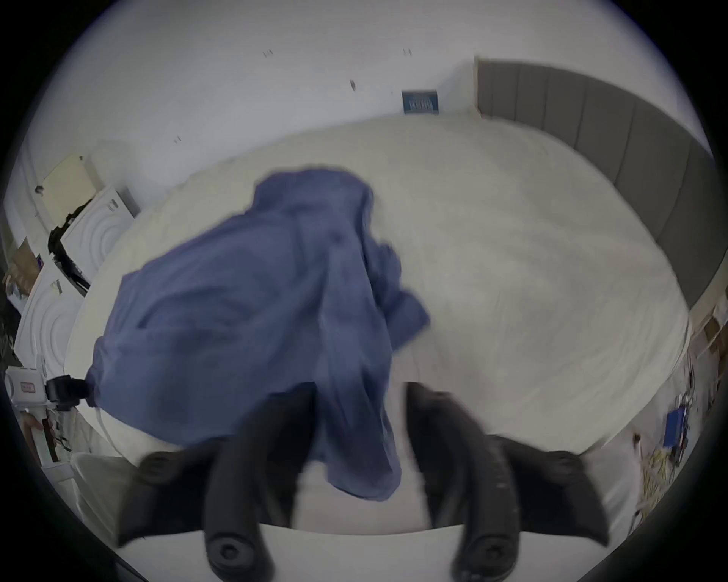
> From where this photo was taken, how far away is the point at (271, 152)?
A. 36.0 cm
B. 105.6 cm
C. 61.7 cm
C
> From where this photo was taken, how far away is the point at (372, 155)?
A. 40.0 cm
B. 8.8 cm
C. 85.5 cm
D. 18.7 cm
A
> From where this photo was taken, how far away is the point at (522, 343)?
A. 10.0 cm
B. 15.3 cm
B
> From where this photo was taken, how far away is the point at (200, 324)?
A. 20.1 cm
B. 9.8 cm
A
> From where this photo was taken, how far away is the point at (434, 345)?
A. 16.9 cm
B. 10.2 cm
A
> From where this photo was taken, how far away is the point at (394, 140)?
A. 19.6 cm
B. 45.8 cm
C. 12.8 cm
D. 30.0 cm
B
